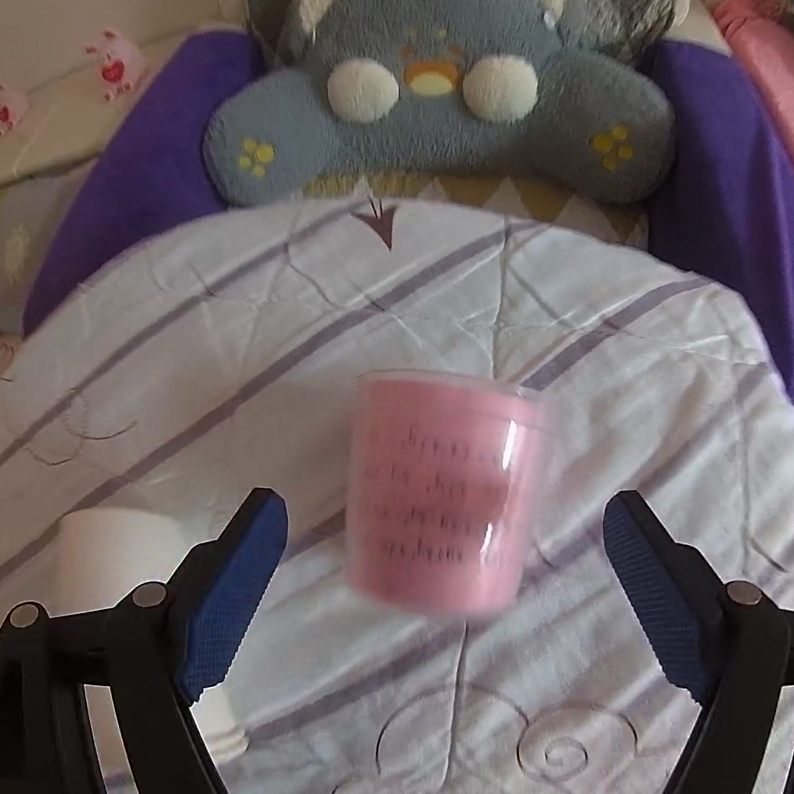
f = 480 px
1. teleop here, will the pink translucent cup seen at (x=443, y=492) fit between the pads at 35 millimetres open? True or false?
False
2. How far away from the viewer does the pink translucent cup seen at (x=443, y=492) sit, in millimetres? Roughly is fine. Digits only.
128
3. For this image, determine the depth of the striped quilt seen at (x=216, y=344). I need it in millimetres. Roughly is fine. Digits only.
211
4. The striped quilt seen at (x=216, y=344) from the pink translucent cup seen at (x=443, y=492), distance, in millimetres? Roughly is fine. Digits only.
142
